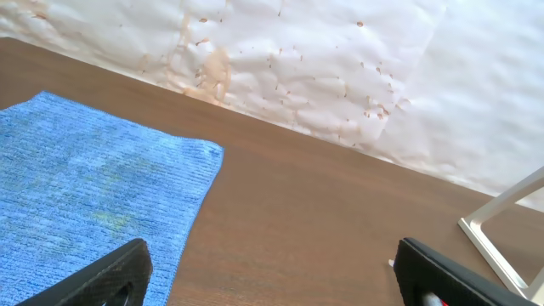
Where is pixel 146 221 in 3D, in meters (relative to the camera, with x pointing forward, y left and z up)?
(0.293, 0.127, -0.072)

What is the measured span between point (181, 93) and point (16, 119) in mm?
289

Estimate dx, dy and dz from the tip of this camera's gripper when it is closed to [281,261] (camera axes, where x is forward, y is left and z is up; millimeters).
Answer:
(213, -18, -85)

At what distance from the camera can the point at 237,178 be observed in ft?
1.339

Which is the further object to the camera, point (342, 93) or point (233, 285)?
point (342, 93)

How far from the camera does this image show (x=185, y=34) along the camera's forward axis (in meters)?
0.544

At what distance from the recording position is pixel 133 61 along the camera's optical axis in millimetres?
571

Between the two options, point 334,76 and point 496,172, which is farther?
point 496,172

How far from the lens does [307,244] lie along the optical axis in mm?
343

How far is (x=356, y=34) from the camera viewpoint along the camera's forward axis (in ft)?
1.747

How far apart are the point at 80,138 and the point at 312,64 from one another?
0.426 metres

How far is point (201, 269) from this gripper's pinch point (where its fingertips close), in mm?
200

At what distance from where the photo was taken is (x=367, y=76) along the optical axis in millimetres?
566

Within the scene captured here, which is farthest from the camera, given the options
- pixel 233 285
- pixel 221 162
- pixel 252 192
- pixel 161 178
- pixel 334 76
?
pixel 334 76

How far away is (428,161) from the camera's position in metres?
0.648

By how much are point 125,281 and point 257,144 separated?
434 millimetres

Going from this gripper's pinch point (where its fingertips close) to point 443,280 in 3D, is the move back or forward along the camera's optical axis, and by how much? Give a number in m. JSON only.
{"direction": "back", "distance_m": 0.029}

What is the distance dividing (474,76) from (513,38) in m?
0.088

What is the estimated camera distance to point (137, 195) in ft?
1.043

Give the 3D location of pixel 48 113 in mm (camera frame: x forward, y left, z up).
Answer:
(387, 309, 57)

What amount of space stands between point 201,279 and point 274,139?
13.27 inches

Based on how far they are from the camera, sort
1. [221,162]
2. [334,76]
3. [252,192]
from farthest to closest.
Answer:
[334,76], [221,162], [252,192]

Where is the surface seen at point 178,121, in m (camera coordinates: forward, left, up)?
(0.492, 0.155, 0.058)

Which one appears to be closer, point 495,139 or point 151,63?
point 151,63

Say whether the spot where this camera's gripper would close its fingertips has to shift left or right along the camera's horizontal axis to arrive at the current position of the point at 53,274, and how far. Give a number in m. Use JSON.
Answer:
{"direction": "left", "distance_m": 0.173}

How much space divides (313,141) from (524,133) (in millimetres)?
476

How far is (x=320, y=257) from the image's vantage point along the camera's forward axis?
1.092 ft
